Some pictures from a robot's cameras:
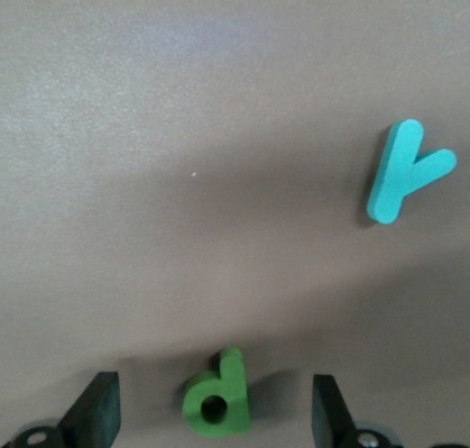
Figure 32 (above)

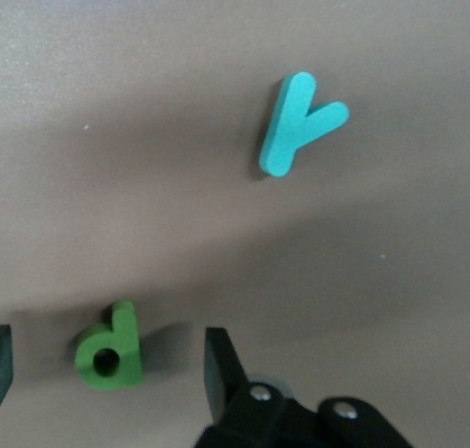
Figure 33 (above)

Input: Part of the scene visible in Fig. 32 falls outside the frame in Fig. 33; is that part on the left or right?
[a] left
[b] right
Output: [a]
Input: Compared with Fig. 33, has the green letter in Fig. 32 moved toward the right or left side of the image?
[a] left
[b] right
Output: [b]
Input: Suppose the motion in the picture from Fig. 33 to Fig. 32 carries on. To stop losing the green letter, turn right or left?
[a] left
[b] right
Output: [b]
